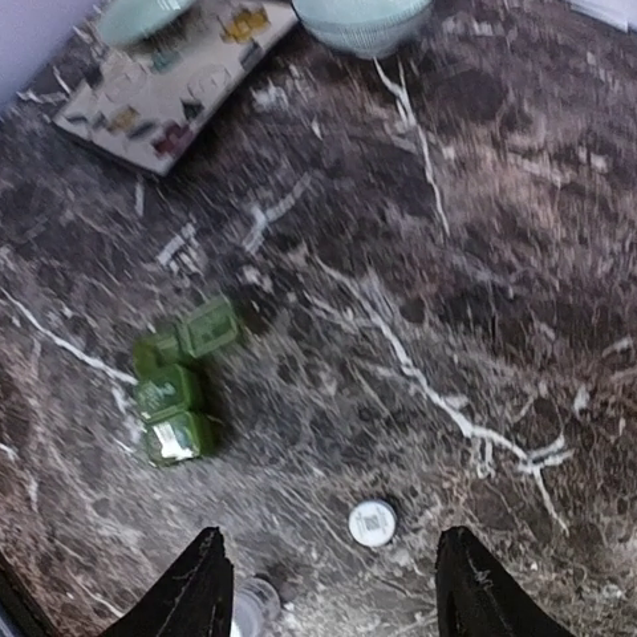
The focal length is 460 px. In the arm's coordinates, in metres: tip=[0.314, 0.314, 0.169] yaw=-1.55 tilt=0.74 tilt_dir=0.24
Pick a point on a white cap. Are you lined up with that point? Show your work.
White cap: pixel (373, 516)
Going straight down, the gripper lands at: (392, 485)
Error right in the picture ≈ -0.009 m
Error up in the picture ≈ -0.017 m
Picture right, in the arm's axes = (cos(yaw), sin(yaw)) = (cos(-1.55), sin(-1.55)) = (0.021, -1.000)
Picture up, in the arm's axes = (-sin(yaw), cos(yaw)) = (1.000, 0.021)
Move = error right · picture right + error up · picture up = -0.009 · (0.021, -1.000) + (-0.017) · (1.000, 0.021) = (-0.017, 0.009) m
Target = tip + move = (0.314, 0.314) + (-0.017, 0.009) = (0.297, 0.323) m
Length of the move = √((-0.017)² + 0.009²) = 0.019 m
Lined up (within 0.02 m)? 0.019 < 0.02, so yes
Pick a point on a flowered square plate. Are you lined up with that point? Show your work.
Flowered square plate: pixel (140, 106)
Going straight down, the gripper lands at: (392, 485)
Error right in the picture ≈ -0.214 m
Error up in the picture ≈ 0.316 m
Picture right, in the arm's axes = (cos(yaw), sin(yaw)) = (cos(-1.55), sin(-1.55)) = (0.021, -1.000)
Picture up, in the arm's axes = (-sin(yaw), cos(yaw)) = (1.000, 0.021)
Move = error right · picture right + error up · picture up = -0.214 · (0.021, -1.000) + 0.316 · (1.000, 0.021) = (0.312, 0.221) m
Target = tip + move = (0.314, 0.314) + (0.312, 0.221) = (0.626, 0.535) m
Length of the move = √(0.312² + 0.221²) = 0.382 m
Lined up (within 0.02 m)? 0.382 ≥ 0.02, so no
